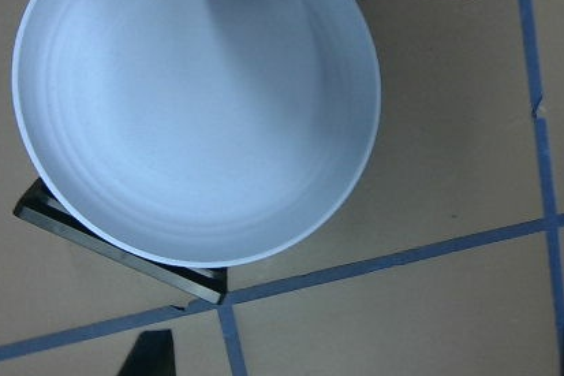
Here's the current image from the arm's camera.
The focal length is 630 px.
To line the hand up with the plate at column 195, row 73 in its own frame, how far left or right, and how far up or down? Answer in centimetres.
left: 8.5, up: 5.8

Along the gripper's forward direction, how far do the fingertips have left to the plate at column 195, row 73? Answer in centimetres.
22.6

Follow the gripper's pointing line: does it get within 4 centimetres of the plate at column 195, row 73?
no

